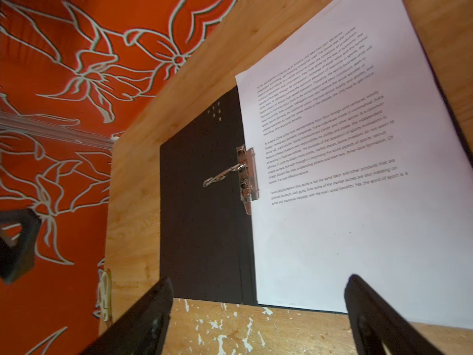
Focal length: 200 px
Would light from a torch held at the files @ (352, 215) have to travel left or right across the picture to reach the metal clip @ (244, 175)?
left
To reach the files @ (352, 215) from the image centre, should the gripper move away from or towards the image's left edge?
away from
